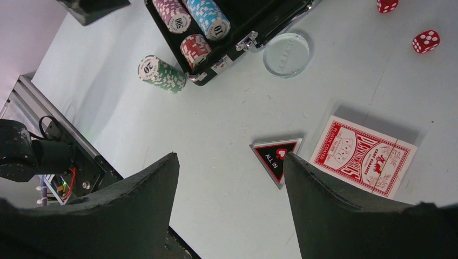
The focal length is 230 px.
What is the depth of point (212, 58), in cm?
32.0
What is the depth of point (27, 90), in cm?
56.6
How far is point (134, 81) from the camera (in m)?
0.43
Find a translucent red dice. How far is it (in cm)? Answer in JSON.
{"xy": [425, 42], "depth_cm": 24.8}
